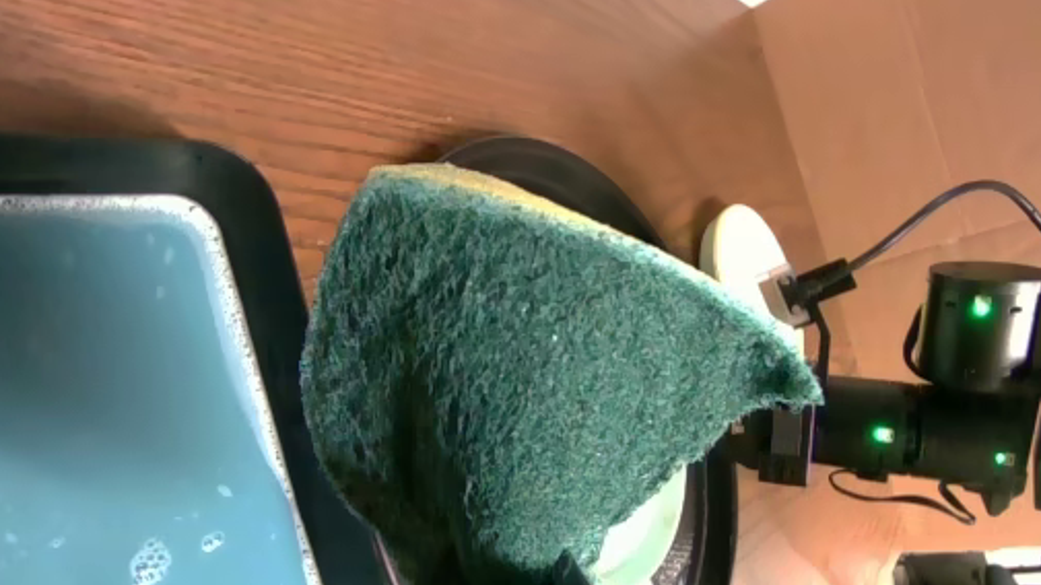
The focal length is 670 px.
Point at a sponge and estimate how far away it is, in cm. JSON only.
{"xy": [536, 363], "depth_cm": 8.4}
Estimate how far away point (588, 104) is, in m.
0.54
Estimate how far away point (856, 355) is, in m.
0.90
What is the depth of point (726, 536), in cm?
50.1
